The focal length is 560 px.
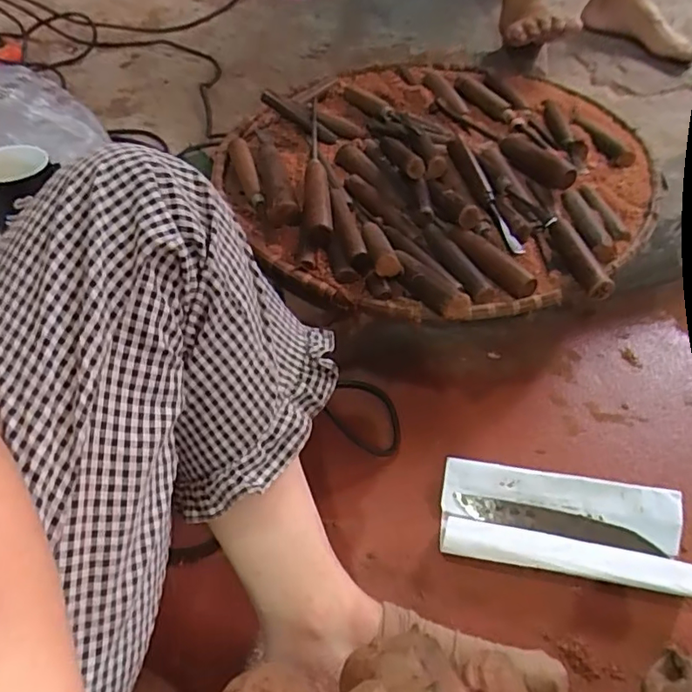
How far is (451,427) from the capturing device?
0.584m

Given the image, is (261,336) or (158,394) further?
(261,336)

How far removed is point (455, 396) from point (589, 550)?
0.643ft

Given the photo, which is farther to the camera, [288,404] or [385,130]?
[385,130]

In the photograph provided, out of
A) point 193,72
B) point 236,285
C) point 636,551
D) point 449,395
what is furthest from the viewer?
point 193,72

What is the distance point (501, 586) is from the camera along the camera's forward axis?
48.4 centimetres

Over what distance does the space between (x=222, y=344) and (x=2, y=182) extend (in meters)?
0.397

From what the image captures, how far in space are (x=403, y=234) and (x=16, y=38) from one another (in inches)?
33.90

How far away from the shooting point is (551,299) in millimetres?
546

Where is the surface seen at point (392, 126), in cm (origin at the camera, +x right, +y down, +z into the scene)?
(6.2, -28.9, 73.9)

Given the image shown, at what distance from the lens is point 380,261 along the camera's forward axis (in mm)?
526

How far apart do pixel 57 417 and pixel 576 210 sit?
0.553 metres

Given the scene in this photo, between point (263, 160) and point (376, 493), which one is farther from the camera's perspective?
point (263, 160)

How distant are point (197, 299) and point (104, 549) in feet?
0.516

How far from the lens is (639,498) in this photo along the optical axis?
0.510 meters

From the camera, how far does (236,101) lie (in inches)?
36.67

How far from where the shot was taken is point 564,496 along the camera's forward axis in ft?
1.716

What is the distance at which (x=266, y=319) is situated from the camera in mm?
411

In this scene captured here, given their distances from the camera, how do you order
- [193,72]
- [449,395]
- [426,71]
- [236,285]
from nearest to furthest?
[236,285] < [449,395] < [426,71] < [193,72]

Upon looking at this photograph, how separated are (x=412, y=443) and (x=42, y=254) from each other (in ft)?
1.244

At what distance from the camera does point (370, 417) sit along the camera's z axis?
59.5cm

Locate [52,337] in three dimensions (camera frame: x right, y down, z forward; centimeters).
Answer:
(-16.4, -0.5, 31.2)

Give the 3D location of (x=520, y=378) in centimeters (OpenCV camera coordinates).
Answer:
(19.5, 3.6, 62.5)
